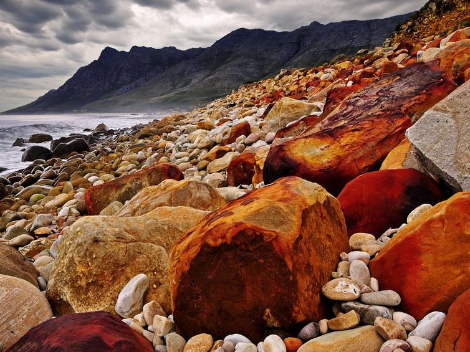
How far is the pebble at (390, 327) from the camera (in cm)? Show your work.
Edge pixels: (374, 322), (406, 338)
True size ≈ 16.0 cm
Size in the image = sqrt((406 - 374)^2 + (338 - 322)^2) = 36 px
Focal length ≈ 310 px
Depth = focal length * true size / size in the image = 310 * 16.0 / 36 = 137.8 cm
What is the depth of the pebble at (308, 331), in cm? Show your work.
Edge pixels: (297, 336), (319, 327)
True size ≈ 11.7 cm
Size in the image = sqrt((319 - 297)^2 + (336 - 327)^2) = 24 px
Depth = focal length * true size / size in the image = 310 * 11.7 / 24 = 151.1 cm
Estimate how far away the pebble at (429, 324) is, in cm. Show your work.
Edge pixels: (409, 335), (445, 314)
True size ≈ 18.0 cm
Size in the image = sqrt((445 - 409)^2 + (335 - 314)^2) = 42 px
Depth = focal length * true size / size in the image = 310 * 18.0 / 42 = 132.9 cm
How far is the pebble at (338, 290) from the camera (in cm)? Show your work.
Edge pixels: (321, 289), (360, 289)
True size ≈ 20.3 cm
Size in the image = 360 - 321 = 39 px
Depth = focal length * true size / size in the image = 310 * 20.3 / 39 = 161.4 cm
